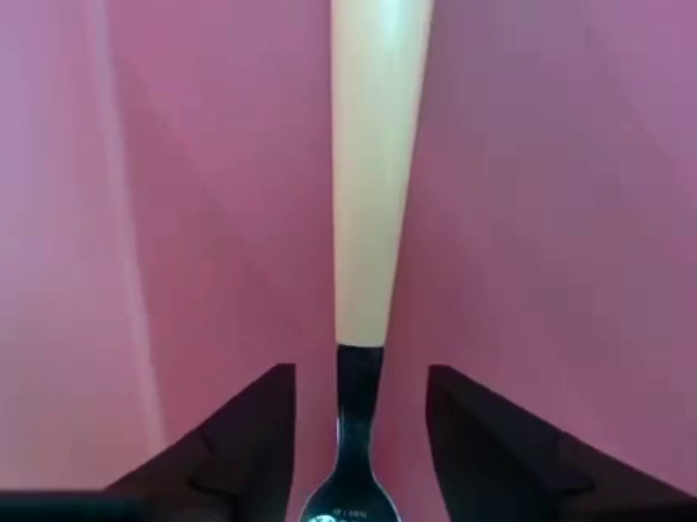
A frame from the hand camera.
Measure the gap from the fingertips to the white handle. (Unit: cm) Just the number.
6.7

